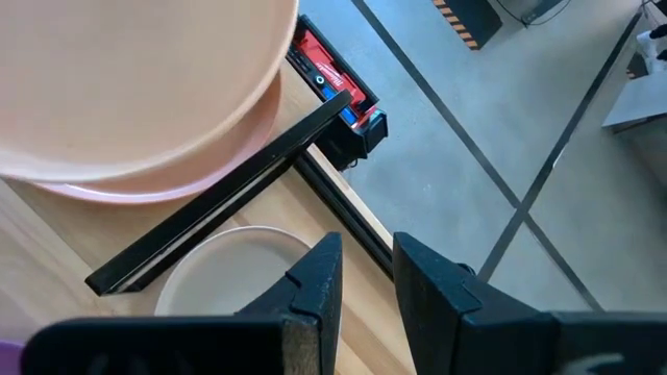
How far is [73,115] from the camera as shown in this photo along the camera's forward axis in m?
0.20

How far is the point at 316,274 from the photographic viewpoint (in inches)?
2.92

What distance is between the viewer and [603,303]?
2096 mm

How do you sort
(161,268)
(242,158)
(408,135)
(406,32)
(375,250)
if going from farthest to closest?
(406,32) → (408,135) → (375,250) → (161,268) → (242,158)

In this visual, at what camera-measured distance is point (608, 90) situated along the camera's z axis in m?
2.84

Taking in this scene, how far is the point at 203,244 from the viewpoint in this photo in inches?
13.66

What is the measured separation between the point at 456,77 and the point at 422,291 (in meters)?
2.14

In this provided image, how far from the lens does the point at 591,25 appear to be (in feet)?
9.88

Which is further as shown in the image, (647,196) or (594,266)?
(647,196)

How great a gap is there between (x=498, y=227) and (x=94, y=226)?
1.94m

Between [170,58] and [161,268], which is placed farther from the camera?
[161,268]

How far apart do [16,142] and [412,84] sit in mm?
1800

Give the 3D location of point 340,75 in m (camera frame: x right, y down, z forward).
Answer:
(0.003, -0.360, 1.076)

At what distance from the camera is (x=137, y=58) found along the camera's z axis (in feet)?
0.73

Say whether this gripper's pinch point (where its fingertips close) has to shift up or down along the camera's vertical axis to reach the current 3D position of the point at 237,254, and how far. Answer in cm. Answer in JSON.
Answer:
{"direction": "down", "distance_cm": 5.3}

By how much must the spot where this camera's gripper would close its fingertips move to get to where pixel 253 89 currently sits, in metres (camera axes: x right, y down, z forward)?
(-0.069, -0.087, 0.123)

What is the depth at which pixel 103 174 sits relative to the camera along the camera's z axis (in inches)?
7.29

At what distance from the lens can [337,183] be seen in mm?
431

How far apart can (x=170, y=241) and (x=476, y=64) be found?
231.0 centimetres

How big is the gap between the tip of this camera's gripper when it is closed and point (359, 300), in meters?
0.33

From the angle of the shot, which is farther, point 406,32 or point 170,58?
point 406,32

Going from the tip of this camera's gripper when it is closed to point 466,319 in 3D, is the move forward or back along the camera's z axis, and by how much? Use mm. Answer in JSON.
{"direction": "back", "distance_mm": 50}

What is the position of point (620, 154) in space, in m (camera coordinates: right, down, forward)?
(2.233, -0.268, 2.650)

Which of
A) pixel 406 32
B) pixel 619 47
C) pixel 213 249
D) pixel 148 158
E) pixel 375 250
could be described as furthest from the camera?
pixel 619 47

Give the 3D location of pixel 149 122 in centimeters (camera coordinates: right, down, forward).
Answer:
(-12.2, -4.2, 21.5)

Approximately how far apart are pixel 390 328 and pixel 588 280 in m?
2.26

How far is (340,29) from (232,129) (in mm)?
1628
